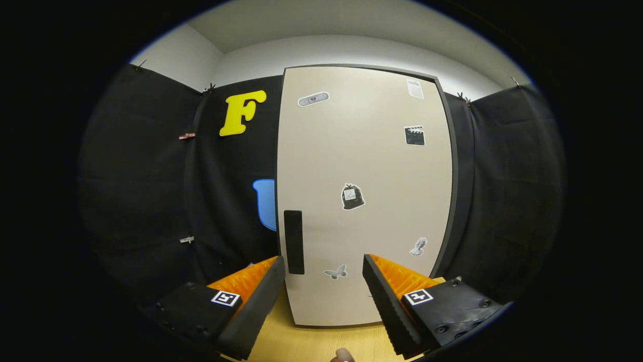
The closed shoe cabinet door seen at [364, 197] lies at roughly 28.7 cm from the camera.
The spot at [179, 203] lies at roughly 68.6 cm from the camera.
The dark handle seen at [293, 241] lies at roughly 30.7 cm from the camera.
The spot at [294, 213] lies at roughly 30.6 cm from the camera.
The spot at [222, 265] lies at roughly 79.3 cm from the camera.
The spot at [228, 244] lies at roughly 79.9 cm from the camera.
